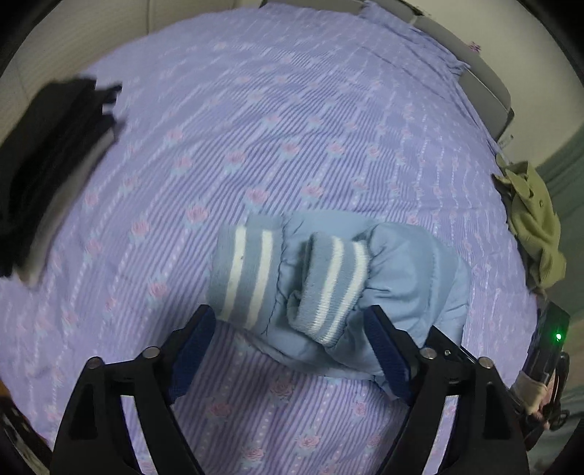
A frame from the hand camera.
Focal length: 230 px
I'd like the distance from the camera to the spot at pixel (236, 415).
Answer: approx. 16.7 cm
How much depth separates the spot at pixel (165, 164) from the spot at pixel (331, 60)?
Answer: approx. 20.2 cm
Give me the range from the camera to the spot at pixel (261, 127).
Answer: approx. 27.3 cm
Need to know the nearer one: the spot at pixel (206, 159) or the spot at pixel (364, 101).
Answer: the spot at pixel (206, 159)
